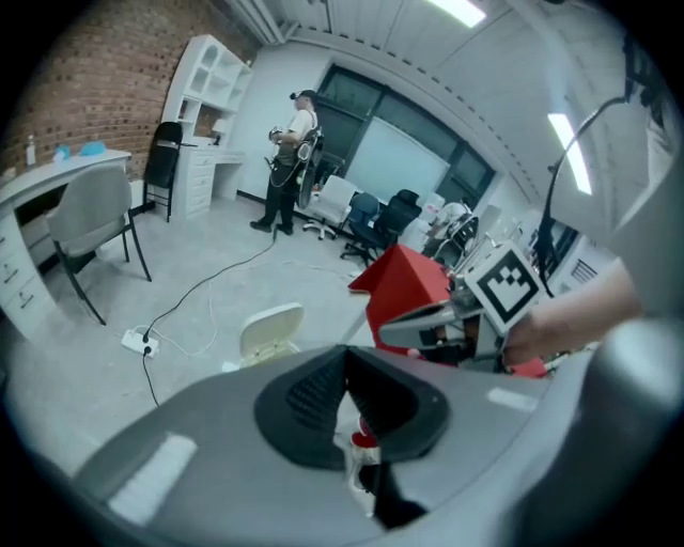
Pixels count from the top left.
In this picture, how far from the camera is the person @ (289, 161)? I need it in metres. Round it.
Its depth is about 1.4 meters.
What is the distance between the camera and the surface at (480, 207)? I need it in metres. Round it.
2.6 meters, roughly.
Estimate how far from the lens the surface at (260, 176) is. I need it in metres. Round it.
Somewhere near 2.2 meters.
Less than 3 meters from the camera: is that where the surface at (228, 176) is? Answer yes or no.
yes
